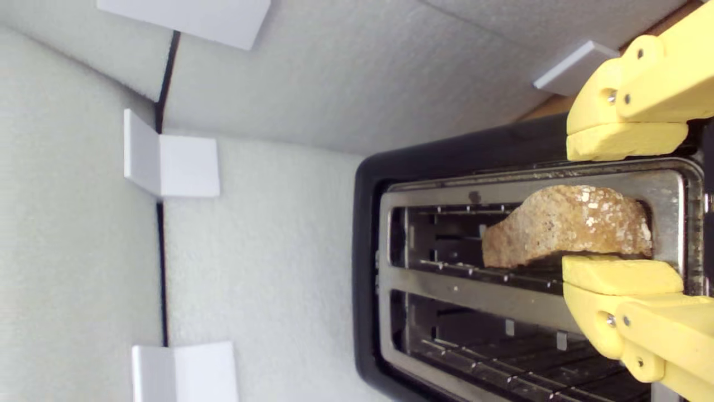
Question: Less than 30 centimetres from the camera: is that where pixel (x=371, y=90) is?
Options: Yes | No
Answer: No

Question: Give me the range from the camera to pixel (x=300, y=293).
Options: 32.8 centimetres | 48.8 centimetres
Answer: 48.8 centimetres

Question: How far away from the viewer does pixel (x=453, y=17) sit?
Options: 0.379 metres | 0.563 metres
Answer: 0.379 metres

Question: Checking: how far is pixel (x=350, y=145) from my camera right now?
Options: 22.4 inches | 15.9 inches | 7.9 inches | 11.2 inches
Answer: 22.4 inches

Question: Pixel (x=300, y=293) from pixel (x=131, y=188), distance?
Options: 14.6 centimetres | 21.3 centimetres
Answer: 21.3 centimetres

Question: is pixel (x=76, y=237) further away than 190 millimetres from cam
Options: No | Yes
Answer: Yes

